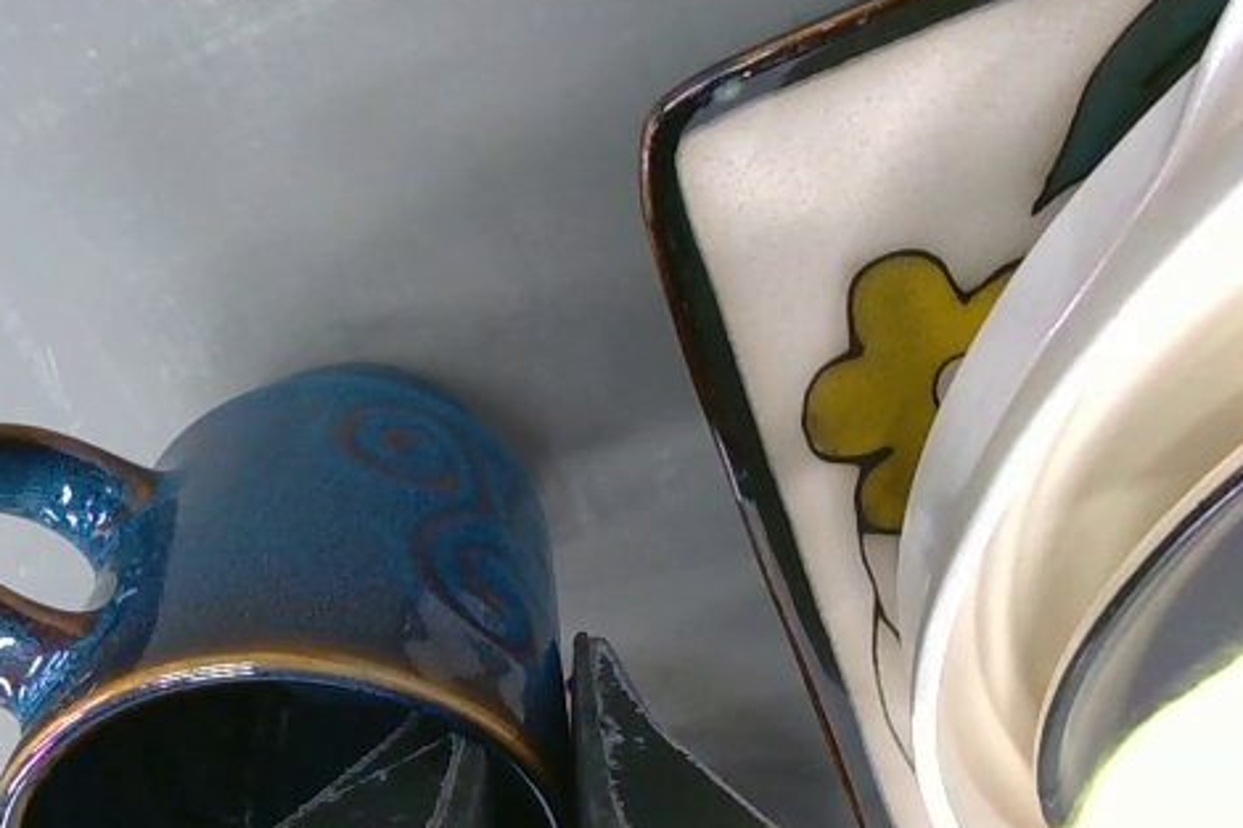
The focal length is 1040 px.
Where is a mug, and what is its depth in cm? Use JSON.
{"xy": [321, 575], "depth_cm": 11.0}
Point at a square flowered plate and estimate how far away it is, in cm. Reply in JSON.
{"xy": [850, 186], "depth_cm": 13.9}
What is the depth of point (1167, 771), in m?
0.169
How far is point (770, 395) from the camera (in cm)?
15.4
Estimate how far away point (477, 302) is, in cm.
16.3
